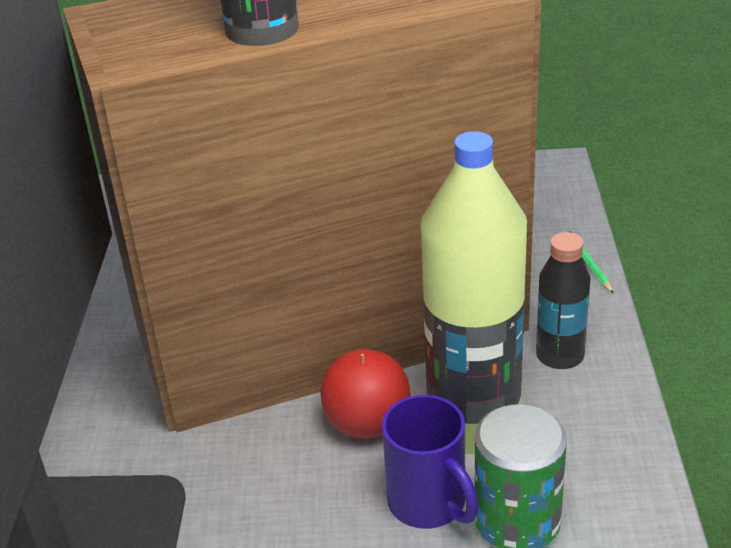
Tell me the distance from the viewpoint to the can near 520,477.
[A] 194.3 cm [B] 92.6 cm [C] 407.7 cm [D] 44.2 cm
B
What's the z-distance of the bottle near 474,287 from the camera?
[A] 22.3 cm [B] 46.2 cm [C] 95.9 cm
C
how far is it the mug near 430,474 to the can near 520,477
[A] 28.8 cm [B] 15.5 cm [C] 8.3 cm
C
